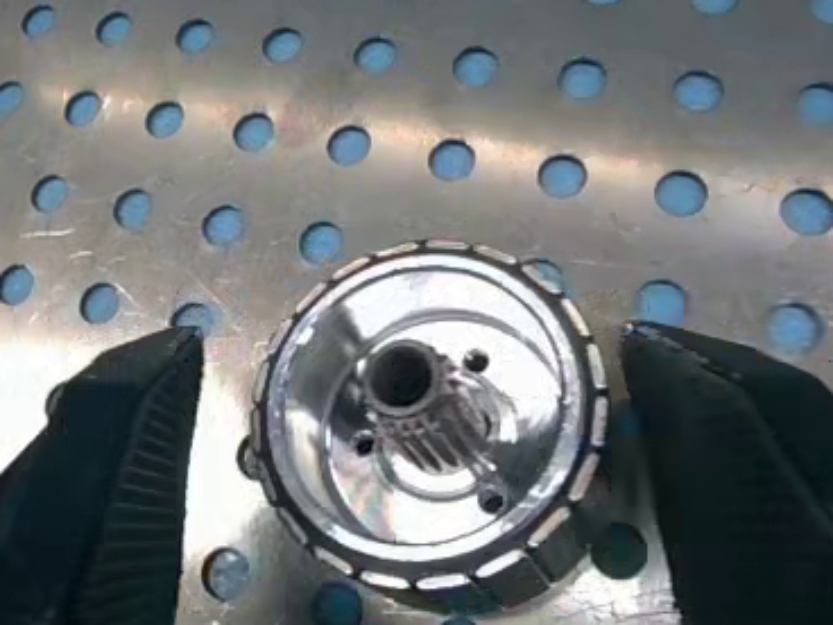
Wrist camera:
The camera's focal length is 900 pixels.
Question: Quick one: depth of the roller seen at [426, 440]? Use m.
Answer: 0.099 metres

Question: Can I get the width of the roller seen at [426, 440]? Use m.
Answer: 0.038 metres

